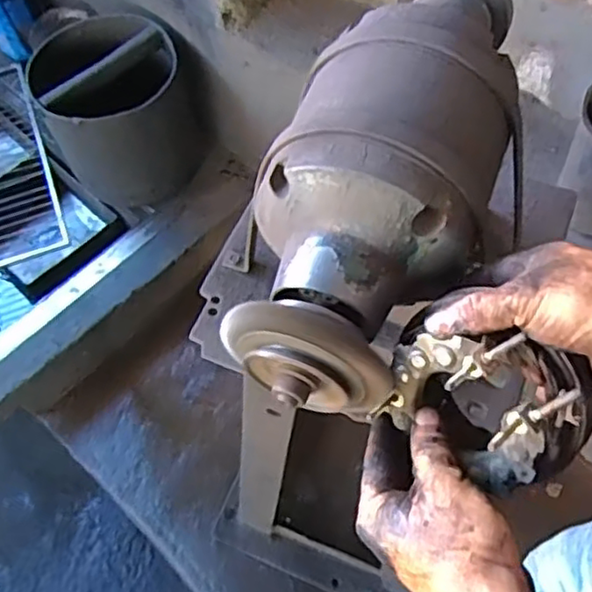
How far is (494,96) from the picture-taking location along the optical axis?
0.489 m

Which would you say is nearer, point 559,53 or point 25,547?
point 559,53

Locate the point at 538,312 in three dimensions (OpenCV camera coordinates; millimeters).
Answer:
(133, 9, 379)

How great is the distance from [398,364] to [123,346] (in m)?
1.066

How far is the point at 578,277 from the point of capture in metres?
0.375

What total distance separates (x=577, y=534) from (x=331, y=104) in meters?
0.496

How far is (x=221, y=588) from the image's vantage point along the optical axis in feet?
4.003

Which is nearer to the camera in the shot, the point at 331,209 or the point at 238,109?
the point at 331,209

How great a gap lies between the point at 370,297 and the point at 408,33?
7.68 inches

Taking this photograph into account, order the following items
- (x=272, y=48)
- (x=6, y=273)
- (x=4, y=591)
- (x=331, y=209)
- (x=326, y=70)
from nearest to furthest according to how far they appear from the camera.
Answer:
(x=331, y=209)
(x=326, y=70)
(x=272, y=48)
(x=6, y=273)
(x=4, y=591)

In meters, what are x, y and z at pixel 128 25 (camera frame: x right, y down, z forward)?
(-0.342, -0.552, 1.368)

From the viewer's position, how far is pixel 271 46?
1.177 m

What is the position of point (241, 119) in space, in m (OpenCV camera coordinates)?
(-0.113, -0.365, 1.395)

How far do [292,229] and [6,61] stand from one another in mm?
1630

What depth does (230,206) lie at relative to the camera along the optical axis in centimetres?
152.4

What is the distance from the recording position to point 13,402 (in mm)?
1398

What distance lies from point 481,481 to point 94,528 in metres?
1.882

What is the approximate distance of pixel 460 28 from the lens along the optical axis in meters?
0.488

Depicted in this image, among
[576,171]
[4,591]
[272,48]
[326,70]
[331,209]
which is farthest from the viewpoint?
[4,591]

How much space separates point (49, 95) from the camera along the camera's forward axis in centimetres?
125.7

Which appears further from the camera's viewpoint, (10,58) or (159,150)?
(10,58)

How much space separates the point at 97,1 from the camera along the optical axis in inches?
60.80

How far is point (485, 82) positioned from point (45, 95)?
1.010m
